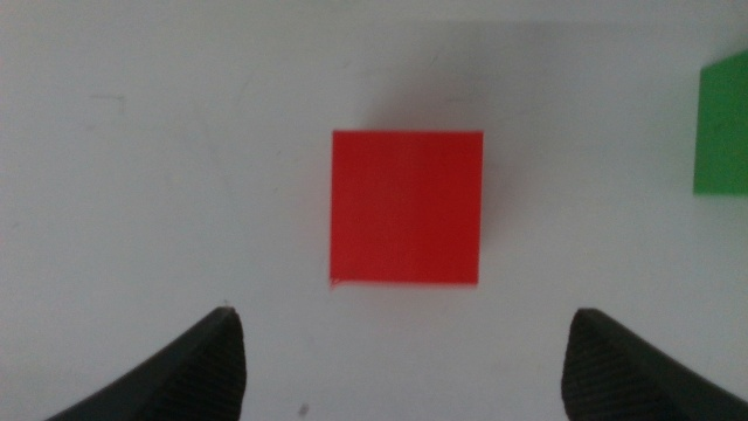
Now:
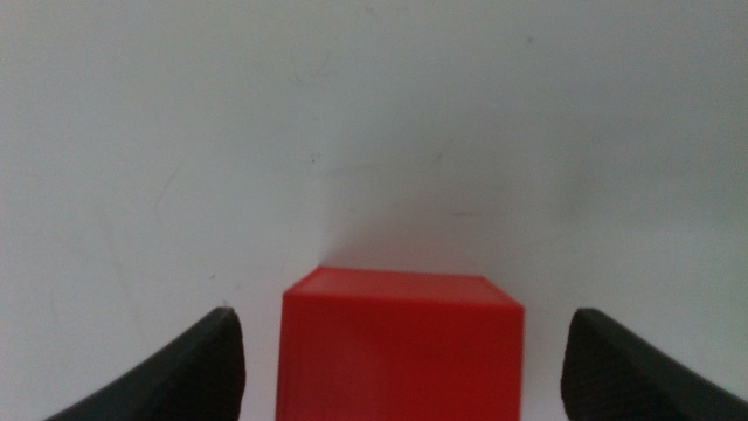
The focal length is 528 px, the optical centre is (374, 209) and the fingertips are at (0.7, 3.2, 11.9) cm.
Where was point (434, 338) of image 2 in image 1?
[429, 160]
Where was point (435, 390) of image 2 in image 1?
[430, 193]
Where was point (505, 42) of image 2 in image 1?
out of view
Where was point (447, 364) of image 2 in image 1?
[438, 177]
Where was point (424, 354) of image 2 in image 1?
[424, 170]
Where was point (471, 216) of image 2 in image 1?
[460, 103]
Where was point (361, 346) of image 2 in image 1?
[384, 163]
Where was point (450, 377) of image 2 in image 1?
[440, 185]
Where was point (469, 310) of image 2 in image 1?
[451, 143]
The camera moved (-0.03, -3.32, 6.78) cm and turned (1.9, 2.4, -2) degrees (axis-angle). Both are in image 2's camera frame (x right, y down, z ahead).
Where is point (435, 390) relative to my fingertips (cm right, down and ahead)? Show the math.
In image 1: (430, 193)
Lens distortion: small
With the camera's turn undone = (430, 193) rotated by (-1.9, -2.4, 2) degrees = (408, 212)
Shift in y = 212 - 390 = -178 px
Pixels from centre = 212 - 209 = 3 px
Depth = (focal length * move down - pixels from centre * move ahead) / shift = (528 * (-3.32) - 3 * 6.78) / (-178) = (-1752.96 - 20.34) / (-178) = -1773.3 / (-178) = 10.0 cm
Right of the camera = (x - centre x) * depth / focal length = (435 - 374) * 10.0 / 528 = 1.2 cm
Down from the camera = (y - centre y) * depth / focal length = (390 - 209) * 10.0 / 528 = 3.4 cm
From the fingertips = (right, down, depth) - fingertips = (1.2, 3.4, 10.0) - (0.7, 3.2, 11.9) = (0.5, 0.2, -1.9) cm
If I closed now, would that point be between the fingertips? yes
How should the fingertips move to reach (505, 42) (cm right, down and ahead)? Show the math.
In image 1: out of view, so can't triangulate
Estimated depth ~ 15.2 cm
Right of the camera = (x - centre x) * depth / focal length = (505 - 374) * 15.2 / 528 = 3.8 cm
Down from the camera = (y - centre y) * depth / focal length = (42 - 209) * 15.2 / 528 = -4.8 cm
From the fingertips = (right, down, depth) - fingertips = (3.8, -4.8, 15.2) - (0.7, 3.2, 11.9) = (3.1, -8.0, 3.3) cm
If I closed now, would that point be between the fingertips? no
